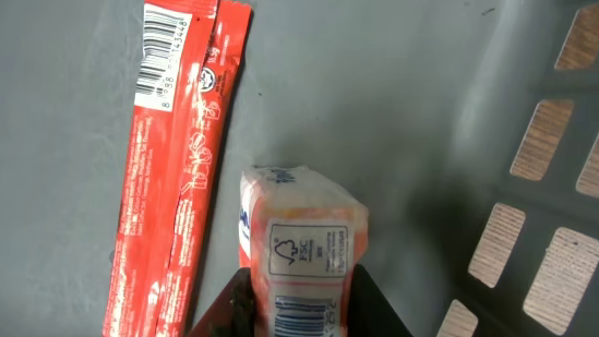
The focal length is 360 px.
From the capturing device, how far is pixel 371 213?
0.133 metres

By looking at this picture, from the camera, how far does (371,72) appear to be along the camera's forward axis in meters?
0.125

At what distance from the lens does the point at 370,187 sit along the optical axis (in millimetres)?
131

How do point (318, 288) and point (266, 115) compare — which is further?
point (266, 115)

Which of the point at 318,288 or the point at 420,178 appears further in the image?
the point at 420,178

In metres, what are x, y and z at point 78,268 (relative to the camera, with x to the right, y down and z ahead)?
(-0.080, 0.036, 0.128)

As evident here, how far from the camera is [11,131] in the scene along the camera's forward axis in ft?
0.387

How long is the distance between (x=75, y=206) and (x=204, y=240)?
0.153ft

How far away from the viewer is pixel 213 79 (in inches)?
4.44

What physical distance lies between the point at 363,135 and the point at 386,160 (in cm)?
1.3

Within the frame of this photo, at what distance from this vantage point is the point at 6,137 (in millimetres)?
118

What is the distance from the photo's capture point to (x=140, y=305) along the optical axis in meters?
0.120

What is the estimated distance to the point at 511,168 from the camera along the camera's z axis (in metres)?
0.116

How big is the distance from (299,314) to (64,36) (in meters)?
0.113

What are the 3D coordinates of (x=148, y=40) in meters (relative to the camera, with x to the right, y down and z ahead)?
(-0.047, -0.040, 0.109)

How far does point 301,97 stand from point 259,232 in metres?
0.061

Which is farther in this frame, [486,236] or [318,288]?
[486,236]

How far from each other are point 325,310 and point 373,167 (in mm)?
64

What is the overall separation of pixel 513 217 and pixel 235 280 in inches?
3.42

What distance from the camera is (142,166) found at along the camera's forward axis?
115mm

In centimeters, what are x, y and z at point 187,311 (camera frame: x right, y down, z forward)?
(-3.9, 5.0, 12.4)
